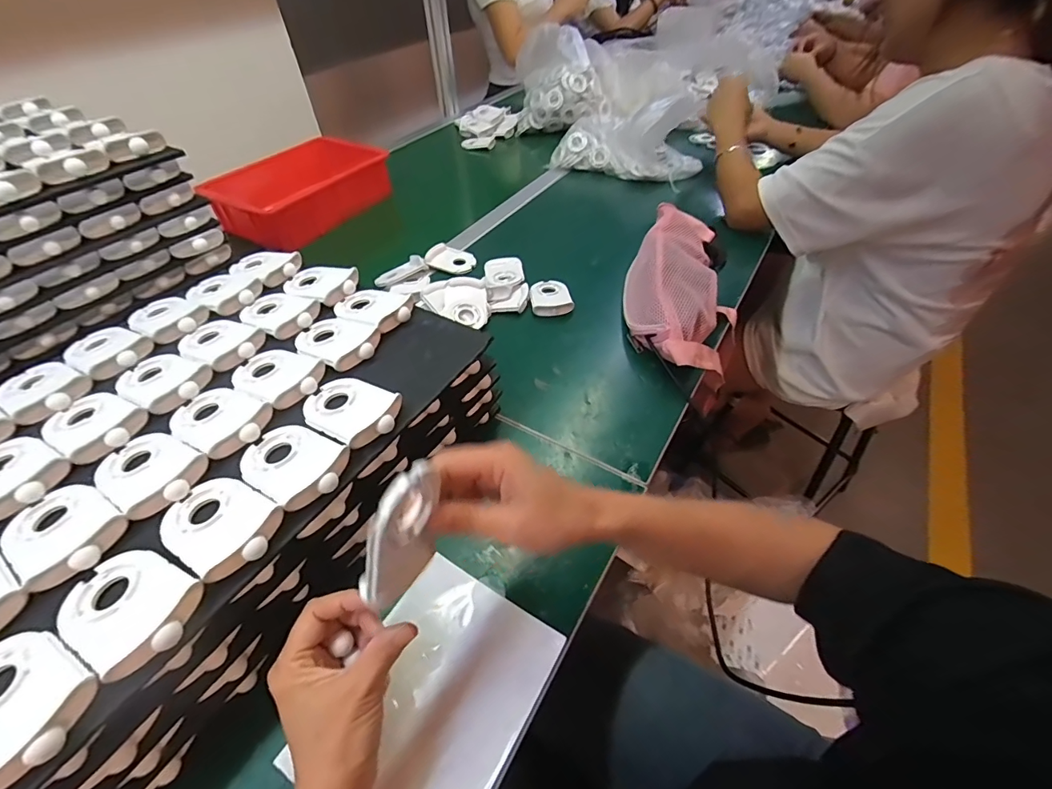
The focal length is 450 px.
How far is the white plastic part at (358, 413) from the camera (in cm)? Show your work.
Opposite edges: (308, 397), (393, 428)
True size ~ 7.7 cm
Apparent size = sqrt((393 - 308)**2 + (428 - 397)**2) = 90 px
Distance from the camera = focal length * true size / apparent size = 450 * 7.7 / 90 = 38.5 cm
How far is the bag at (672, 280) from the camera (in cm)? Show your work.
Opposite edges: (677, 207), (677, 366)
True size ~ 22.4 cm
Apparent size = 366 - 207 = 159 px
Distance from the camera = focal length * true size / apparent size = 450 * 22.4 / 159 = 63.4 cm
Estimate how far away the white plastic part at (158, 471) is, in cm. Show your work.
Opposite edges: (119, 511), (186, 444)
True size ~ 7.2 cm
Apparent size = sqrt((186 - 119)**2 + (511 - 444)**2) = 95 px
Distance from the camera = focal length * true size / apparent size = 450 * 7.2 / 95 = 34.1 cm
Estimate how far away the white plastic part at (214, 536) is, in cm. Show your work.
Opposite edges: (252, 489), (186, 566)
True size ~ 7.0 cm
Apparent size = sqrt((252 - 186)**2 + (566 - 489)**2) = 101 px
Distance from the camera = focal length * true size / apparent size = 450 * 7.0 / 101 = 31.2 cm
